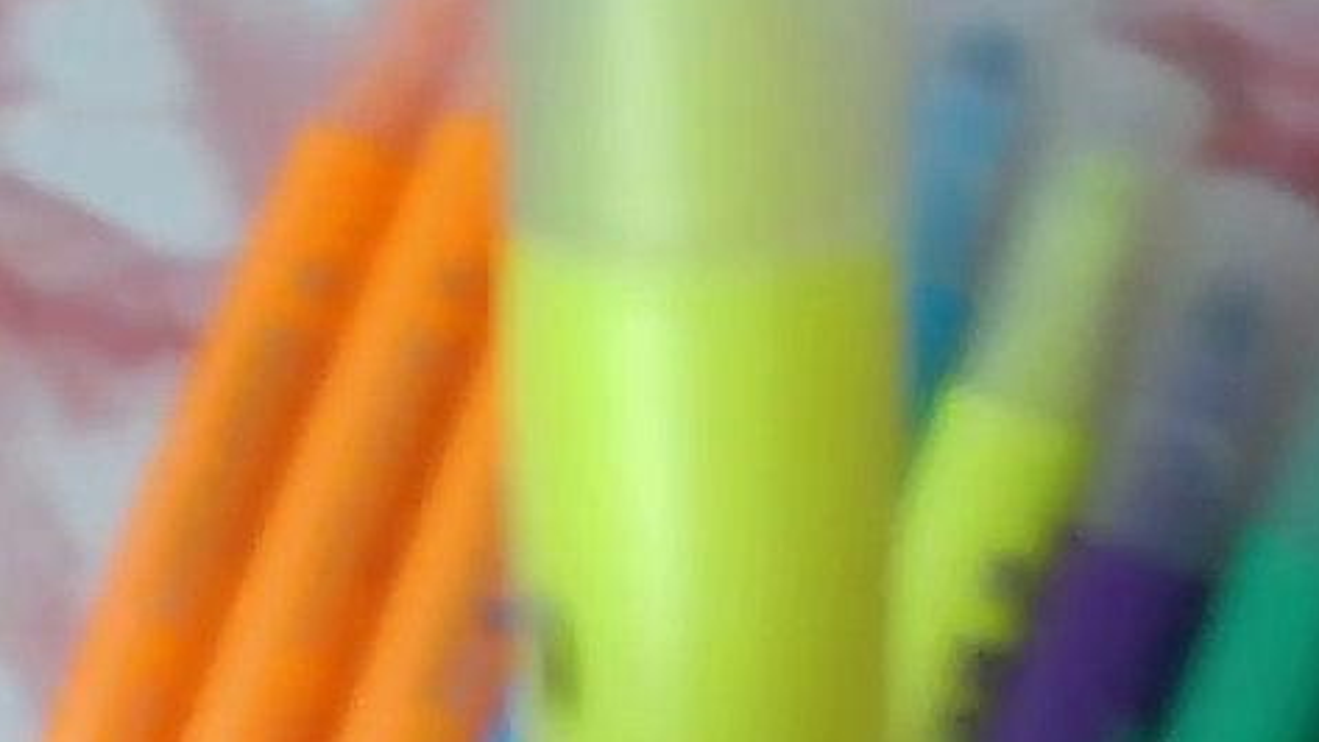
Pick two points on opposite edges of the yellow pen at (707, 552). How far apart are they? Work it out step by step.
True size ≈ 1.4 cm
Opposite edges: (516, 555), (887, 551)
Size in pixels = √((887 − 516)² + (555 − 551)²) = 371 px
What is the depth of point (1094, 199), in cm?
17.2
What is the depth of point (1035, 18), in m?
0.180
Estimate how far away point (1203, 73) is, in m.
0.178
